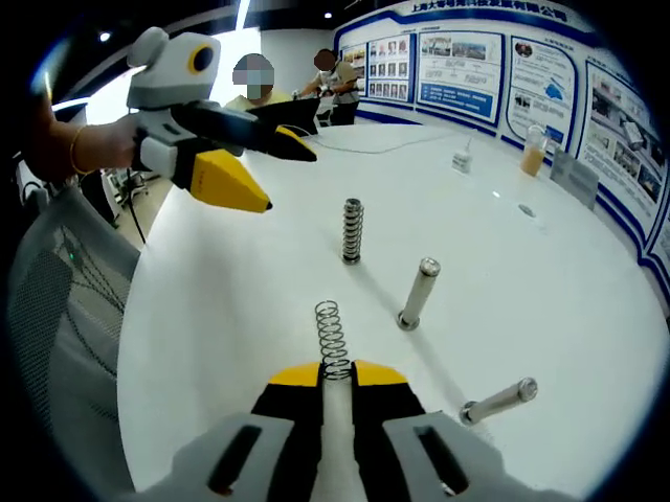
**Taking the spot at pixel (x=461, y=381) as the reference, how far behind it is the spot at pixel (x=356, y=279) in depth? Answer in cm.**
~6.8 cm

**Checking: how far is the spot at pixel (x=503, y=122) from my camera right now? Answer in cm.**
~132.5 cm

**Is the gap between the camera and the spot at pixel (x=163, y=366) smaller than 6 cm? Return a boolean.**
false

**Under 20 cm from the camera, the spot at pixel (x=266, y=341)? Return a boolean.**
true

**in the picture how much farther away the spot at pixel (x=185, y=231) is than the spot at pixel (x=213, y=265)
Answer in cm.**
~4.6 cm

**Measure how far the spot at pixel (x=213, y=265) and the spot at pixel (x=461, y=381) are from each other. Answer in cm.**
~23.4 cm

